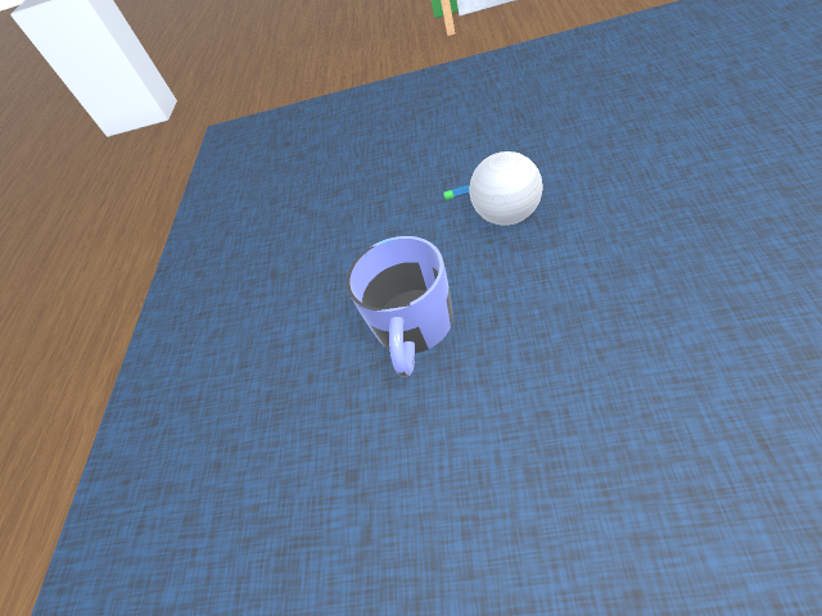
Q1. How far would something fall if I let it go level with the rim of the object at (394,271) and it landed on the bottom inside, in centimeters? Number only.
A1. 5.9

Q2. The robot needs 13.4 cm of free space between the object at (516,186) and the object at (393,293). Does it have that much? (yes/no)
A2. no

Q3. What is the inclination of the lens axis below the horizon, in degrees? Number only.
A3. 49

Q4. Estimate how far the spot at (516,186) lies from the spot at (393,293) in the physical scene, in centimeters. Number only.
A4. 13.7

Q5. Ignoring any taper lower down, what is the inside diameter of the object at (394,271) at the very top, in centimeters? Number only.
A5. 7.0

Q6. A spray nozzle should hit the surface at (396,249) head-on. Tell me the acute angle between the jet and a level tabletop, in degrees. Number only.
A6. 2

